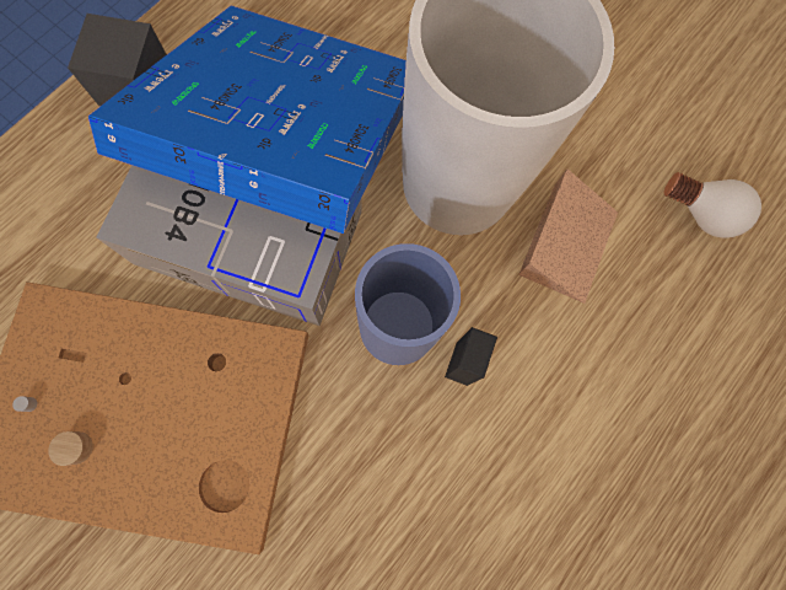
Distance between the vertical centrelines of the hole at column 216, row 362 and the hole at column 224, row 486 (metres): 0.069
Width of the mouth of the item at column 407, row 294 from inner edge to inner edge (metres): 0.044
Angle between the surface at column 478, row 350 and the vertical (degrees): 90
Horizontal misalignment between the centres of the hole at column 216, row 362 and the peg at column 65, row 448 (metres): 0.088
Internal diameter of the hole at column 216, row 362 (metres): 0.011
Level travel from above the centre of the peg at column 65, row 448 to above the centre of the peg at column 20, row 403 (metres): 0.037
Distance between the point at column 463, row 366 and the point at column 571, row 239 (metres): 0.123
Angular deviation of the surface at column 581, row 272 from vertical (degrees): 62
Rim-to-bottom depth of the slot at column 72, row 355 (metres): 0.004
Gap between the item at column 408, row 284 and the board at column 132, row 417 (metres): 0.031
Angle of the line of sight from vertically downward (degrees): 14
